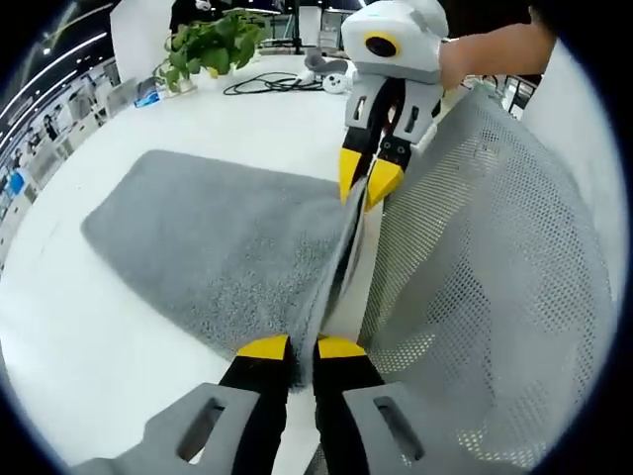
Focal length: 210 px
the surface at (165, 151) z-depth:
271 mm
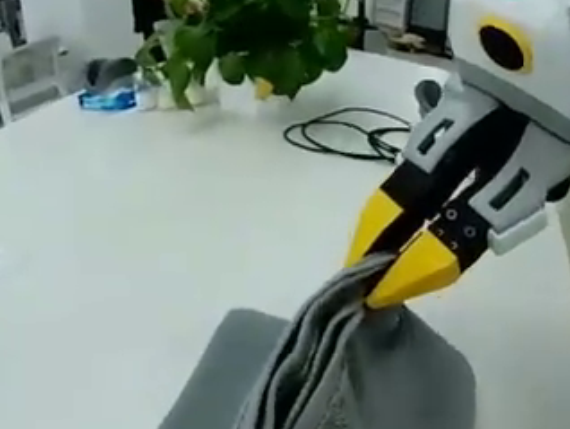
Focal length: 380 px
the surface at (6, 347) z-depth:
248 mm
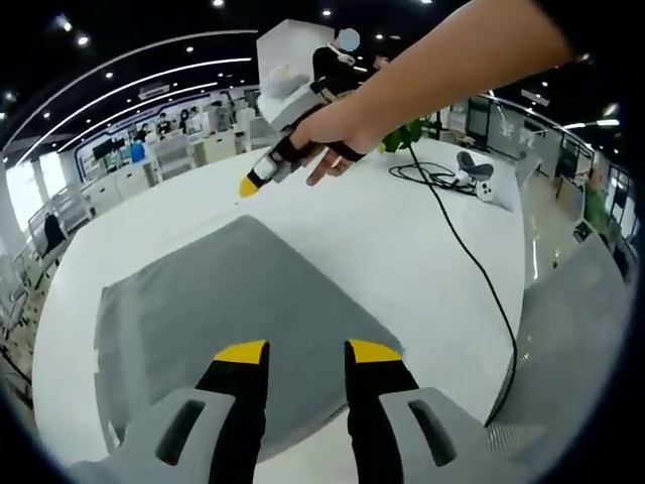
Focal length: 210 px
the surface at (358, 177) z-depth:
592 mm
